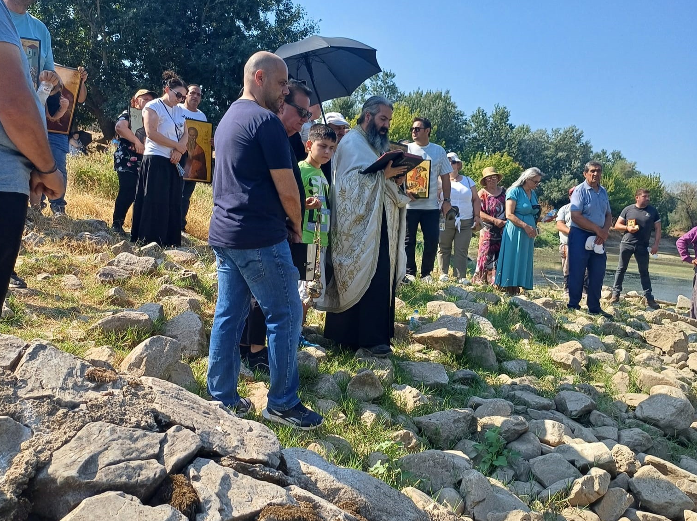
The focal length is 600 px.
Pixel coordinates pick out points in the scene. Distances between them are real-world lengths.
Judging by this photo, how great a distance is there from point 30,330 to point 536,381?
359 centimetres

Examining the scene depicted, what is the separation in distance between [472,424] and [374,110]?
7.81ft

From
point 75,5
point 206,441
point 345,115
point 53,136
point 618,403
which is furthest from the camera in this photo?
point 345,115

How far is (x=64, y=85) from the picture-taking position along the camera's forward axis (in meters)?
5.62

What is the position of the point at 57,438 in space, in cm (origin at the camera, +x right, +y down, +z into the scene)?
(-92, 56, 189)

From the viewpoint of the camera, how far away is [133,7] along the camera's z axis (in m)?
17.4

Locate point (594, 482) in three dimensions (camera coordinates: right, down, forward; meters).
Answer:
(1.22, 1.10, 2.98)

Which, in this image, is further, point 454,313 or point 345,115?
point 345,115

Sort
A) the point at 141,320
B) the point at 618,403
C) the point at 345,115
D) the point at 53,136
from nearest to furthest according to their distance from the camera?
1. the point at 141,320
2. the point at 618,403
3. the point at 53,136
4. the point at 345,115

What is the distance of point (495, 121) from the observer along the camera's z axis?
4630 centimetres

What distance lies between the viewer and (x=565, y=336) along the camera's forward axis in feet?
20.6

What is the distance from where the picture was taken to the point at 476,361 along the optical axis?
4834mm

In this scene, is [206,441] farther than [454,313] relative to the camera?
No

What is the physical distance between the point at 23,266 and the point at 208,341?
196cm

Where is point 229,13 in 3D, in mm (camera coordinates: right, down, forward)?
(-3718, -7702, 18674)

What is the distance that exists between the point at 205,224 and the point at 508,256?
14.3 feet

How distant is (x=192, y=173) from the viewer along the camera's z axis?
22.8ft

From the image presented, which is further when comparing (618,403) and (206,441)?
(618,403)

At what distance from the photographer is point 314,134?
13.9ft

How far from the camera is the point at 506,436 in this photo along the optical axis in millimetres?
3465

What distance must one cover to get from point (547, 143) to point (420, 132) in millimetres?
43601

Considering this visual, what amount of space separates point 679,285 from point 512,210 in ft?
46.4

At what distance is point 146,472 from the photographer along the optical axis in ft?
5.95
